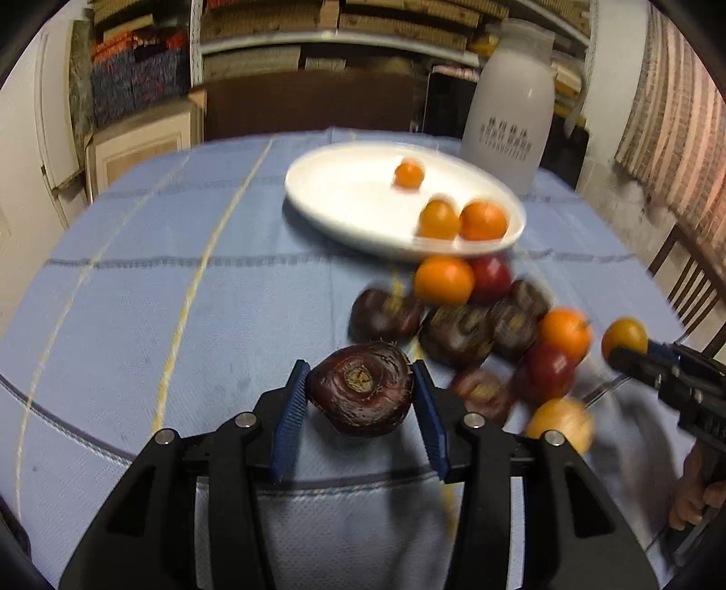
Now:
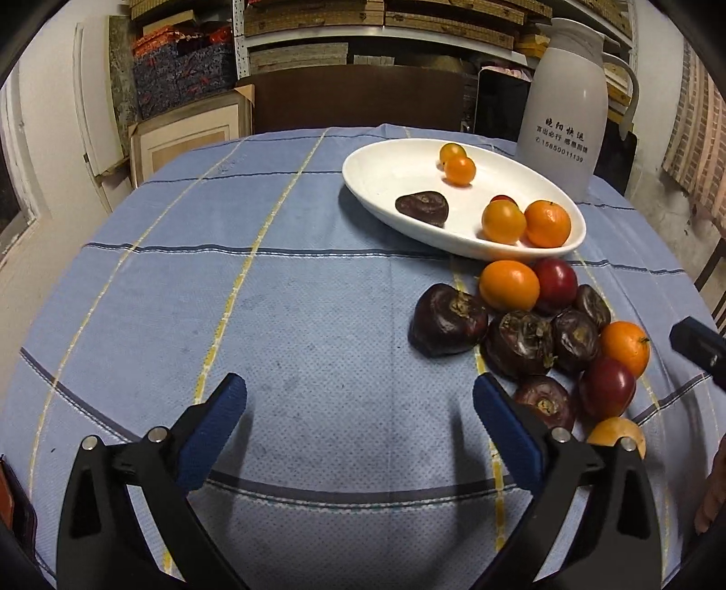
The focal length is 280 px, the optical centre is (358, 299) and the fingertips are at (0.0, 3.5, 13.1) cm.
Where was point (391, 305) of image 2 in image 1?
[332, 306]
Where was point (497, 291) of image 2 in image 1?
[431, 288]
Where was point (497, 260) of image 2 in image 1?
[433, 259]
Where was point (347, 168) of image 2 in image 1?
[291, 177]
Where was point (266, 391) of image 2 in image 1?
[221, 392]
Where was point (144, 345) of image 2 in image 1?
[108, 358]
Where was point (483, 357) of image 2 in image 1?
[421, 348]
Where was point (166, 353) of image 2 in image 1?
[130, 364]
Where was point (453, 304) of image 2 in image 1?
[386, 302]
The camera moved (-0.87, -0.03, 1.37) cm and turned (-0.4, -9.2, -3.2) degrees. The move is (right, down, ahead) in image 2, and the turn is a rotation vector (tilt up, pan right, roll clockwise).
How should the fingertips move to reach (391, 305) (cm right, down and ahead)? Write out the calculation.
In image 1: (332, 306)
Lens distortion: too large to triangulate
Depth by eye ≈ 17.5 cm
Right of the camera = (x − centre x) × depth / focal length = (391 − 358) × 17.5 / 280 = 2.1 cm
Down from the camera = (y − centre y) × depth / focal length = (305 − 299) × 17.5 / 280 = 0.4 cm
Offset = (right, down, depth) − fingertips = (2.1, 0.4, 17.5) − (0.0, 3.5, 13.1) = (2.1, -3.1, 4.4) cm
Between the fingers? no
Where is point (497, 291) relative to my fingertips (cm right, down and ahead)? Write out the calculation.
In image 1: (431, 288)
Lens distortion: too large to triangulate
Depth by eye ≈ 15.5 cm
Right of the camera ≈ 8.4 cm
Down from the camera ≈ -0.5 cm
Offset = (right, down, depth) − fingertips = (8.4, -0.5, 15.5) − (0.0, 3.5, 13.1) = (8.4, -4.0, 2.4) cm
Between the fingers? no
